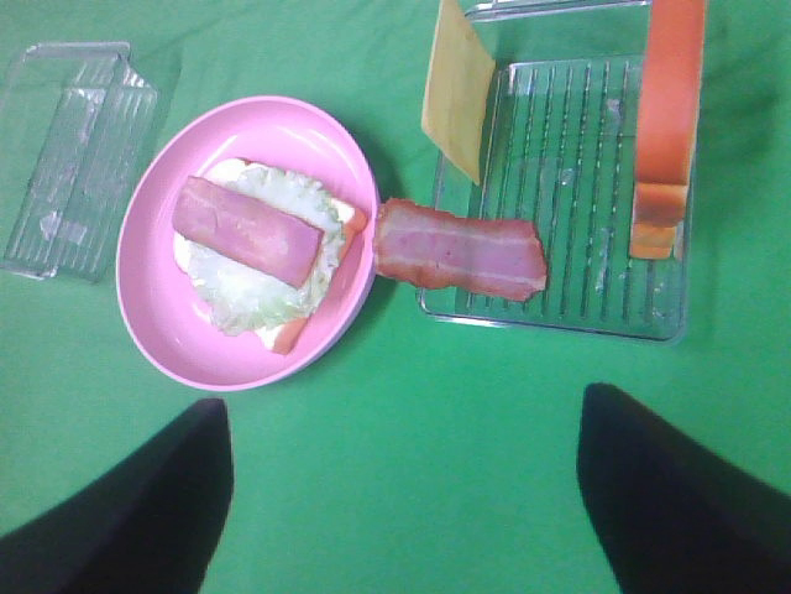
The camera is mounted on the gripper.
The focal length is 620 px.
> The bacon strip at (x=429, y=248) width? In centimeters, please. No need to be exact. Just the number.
4
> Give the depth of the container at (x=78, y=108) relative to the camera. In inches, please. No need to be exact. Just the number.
22
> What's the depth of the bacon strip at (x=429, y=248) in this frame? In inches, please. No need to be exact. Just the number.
13
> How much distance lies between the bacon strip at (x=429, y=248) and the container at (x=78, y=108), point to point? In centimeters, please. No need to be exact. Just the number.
40
